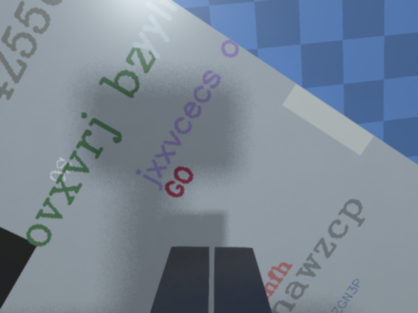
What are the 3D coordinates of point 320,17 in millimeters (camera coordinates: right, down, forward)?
(36, -44, 130)

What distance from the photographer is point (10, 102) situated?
3.92 inches

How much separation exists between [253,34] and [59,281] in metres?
0.093

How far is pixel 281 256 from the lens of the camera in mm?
119

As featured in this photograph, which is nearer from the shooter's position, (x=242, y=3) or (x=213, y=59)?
(x=213, y=59)

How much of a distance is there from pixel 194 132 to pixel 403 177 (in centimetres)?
6.2

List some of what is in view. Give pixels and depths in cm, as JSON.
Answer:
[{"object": "book", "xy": [184, 166], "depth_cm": 10.9}]

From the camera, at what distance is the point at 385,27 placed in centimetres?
13.3

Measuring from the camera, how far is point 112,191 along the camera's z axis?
10.8 centimetres

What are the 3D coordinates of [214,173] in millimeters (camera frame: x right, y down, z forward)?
(1, 4, 110)

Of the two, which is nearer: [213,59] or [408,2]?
[213,59]

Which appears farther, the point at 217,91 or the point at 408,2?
the point at 408,2

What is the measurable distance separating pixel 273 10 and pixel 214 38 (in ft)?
0.118

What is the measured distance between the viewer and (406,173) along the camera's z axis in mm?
117

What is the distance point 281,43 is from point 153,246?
0.242 feet

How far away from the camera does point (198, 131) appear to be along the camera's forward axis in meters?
0.107

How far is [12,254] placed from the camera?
109 mm

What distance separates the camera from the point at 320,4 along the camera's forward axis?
5.08 inches
